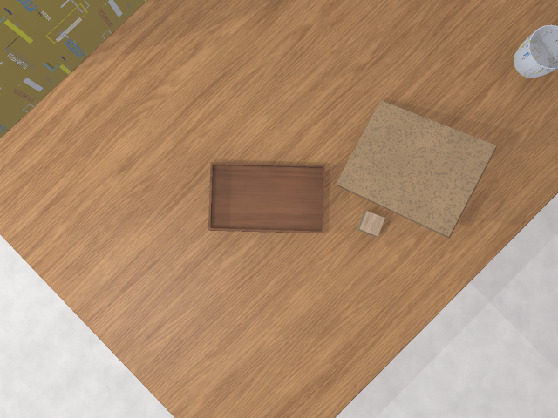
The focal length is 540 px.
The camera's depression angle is 87 deg.
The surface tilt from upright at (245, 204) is 90 deg.
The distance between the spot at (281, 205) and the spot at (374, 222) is 15.2 centimeters.
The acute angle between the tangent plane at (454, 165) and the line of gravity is 69 deg.
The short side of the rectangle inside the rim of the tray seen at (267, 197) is 10.3 centimeters.
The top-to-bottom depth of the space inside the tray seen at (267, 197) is 1.5 centimeters.
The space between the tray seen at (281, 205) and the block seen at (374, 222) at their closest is 5.5 centimeters.
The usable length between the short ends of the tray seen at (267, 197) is 17.8 centimeters.
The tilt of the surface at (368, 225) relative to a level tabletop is 0 deg.
